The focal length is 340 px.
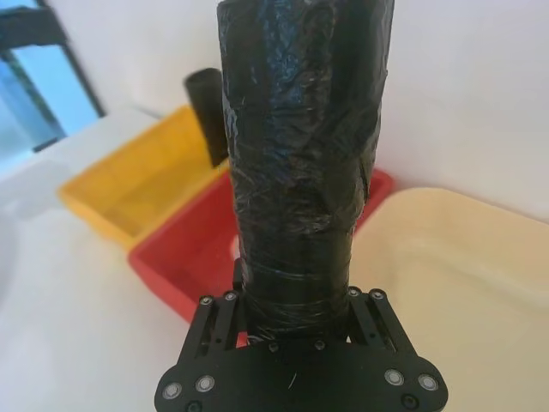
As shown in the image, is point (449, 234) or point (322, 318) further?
point (449, 234)

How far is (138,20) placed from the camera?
0.51 m

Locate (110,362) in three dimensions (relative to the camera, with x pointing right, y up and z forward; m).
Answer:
(-0.169, -0.159, 0.339)

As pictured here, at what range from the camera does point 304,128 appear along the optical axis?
0.273 feet

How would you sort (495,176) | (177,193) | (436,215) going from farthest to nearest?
1. (177,193)
2. (436,215)
3. (495,176)

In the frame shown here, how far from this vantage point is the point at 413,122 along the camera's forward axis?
0.33 m

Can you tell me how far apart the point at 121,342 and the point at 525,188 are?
0.42 metres

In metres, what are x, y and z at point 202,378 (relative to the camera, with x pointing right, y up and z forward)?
(-0.022, -0.052, 0.101)

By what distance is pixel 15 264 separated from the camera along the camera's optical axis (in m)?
0.44

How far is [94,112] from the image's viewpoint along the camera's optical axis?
2.793ft

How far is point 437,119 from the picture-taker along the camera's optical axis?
12.19 inches

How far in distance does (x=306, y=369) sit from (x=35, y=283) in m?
0.44

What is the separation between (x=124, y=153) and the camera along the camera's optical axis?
0.49 metres

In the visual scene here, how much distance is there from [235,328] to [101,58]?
72.5 centimetres

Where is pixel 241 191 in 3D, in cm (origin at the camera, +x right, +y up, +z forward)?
(-1.0, 0.4, 10.0)

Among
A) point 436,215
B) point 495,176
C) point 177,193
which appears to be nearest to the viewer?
point 495,176

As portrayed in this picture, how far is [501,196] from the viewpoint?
31.1 centimetres

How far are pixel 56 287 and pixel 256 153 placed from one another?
16.86 inches

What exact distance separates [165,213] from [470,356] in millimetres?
330

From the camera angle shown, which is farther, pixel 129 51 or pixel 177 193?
pixel 129 51

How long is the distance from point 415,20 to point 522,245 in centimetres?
22.3

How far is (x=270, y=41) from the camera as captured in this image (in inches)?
2.98

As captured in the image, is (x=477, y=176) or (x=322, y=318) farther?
(x=477, y=176)
